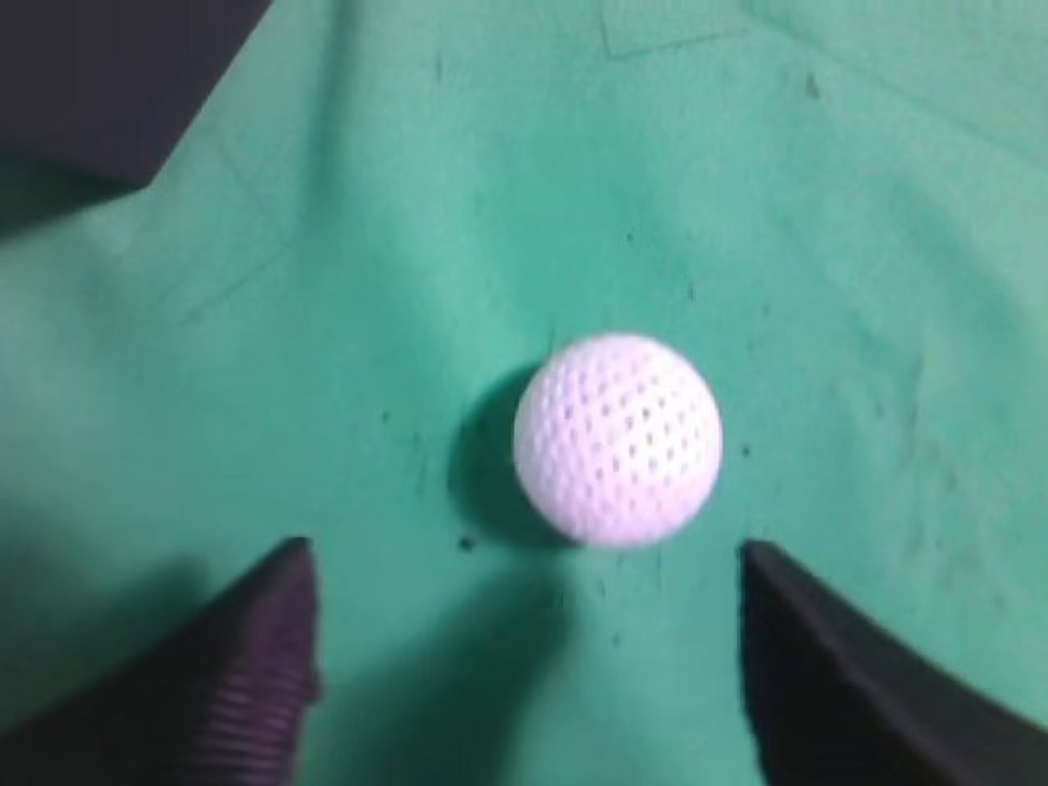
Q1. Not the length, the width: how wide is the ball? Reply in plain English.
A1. Just about 1.6 inches.

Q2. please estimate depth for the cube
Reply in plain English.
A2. Roughly 5.6 inches.

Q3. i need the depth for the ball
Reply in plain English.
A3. Approximately 5.6 inches.

